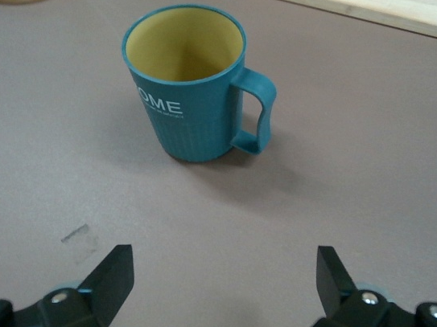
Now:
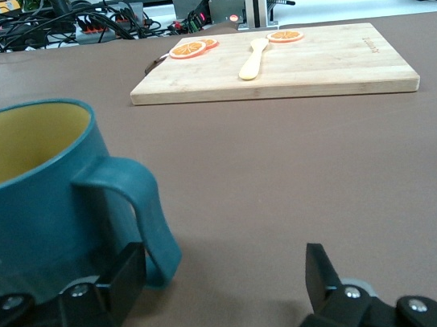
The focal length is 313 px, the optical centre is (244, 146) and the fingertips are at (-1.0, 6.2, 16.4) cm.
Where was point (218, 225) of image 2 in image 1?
[292, 122]
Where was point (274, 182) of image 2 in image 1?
[340, 102]
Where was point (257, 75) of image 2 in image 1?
out of view
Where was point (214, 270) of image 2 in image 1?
[284, 151]
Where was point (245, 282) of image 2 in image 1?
[303, 166]
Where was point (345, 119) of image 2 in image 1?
[418, 62]
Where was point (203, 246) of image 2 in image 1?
[279, 133]
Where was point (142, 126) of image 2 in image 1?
[241, 15]
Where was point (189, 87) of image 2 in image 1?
out of view
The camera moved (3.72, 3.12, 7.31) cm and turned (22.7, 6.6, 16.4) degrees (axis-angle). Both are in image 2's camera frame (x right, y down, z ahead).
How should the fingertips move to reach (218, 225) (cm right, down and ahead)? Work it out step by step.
Same point in image 1: (292, 122)
Lens distortion: small
Corrected for the turn = (292, 122) rotated by (-22.7, -6.6, -16.4) degrees = (266, 239)
Shift in x = 266 - 218 = 48 px
Pixels from centre = 266 - 244 = 22 px
Depth = (focal length × move right - pixels from centre × move ahead) / shift = (313 × 3.72 - 22 × 7.31) / 48 = (1164.36 - 160.82) / 48 = 1003.54 / 48 = 20.9 cm
Right of the camera = (x - centre x) × depth / focal length = (218 - 244) × 20.9 / 313 = -1.7 cm
Down from the camera = (y - centre y) × depth / focal length = (225 - 146) × 20.9 / 313 = 5.3 cm
From the fingertips = (right, down, depth) - fingertips = (-1.7, 5.3, 20.9) - (-1.0, 6.2, 16.4) = (-0.7, -0.9, 4.5) cm
Between the fingers? no
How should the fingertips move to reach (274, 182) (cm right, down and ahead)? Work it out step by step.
Same point in image 1: (340, 102)
Lens distortion: small
Corrected for the turn = (340, 102) rotated by (-22.7, -6.6, -16.4) degrees = (304, 206)
Shift in x = 304 - 274 = 30 px
Pixels from centre = 304 - 244 = 60 px
Depth = (focal length × move right - pixels from centre × move ahead) / shift = (313 × 3.72 - 60 × 7.31) / 30 = (1164.36 - 438.6) / 30 = 725.76 / 30 = 24.2 cm
Right of the camera = (x - centre x) × depth / focal length = (274 - 244) × 24.2 / 313 = 2.3 cm
Down from the camera = (y - centre y) × depth / focal length = (182 - 146) × 24.2 / 313 = 2.8 cm
From the fingertips = (right, down, depth) - fingertips = (2.3, 2.8, 24.2) - (-1.0, 6.2, 16.4) = (3.3, -3.4, 7.8) cm
Between the fingers? no
